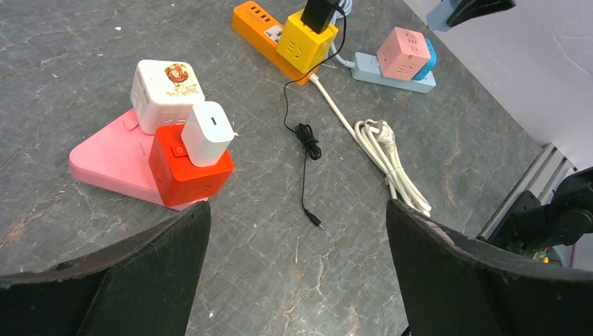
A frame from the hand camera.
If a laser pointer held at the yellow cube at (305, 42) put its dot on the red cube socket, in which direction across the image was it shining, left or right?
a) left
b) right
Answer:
a)
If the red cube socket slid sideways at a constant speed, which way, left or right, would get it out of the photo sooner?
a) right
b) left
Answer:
b)
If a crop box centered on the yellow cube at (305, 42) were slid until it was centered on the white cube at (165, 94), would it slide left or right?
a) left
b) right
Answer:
a)
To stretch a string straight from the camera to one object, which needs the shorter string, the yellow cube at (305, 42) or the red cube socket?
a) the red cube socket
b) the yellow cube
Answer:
a)
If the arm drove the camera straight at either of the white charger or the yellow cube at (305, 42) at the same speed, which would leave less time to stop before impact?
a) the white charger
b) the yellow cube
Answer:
a)
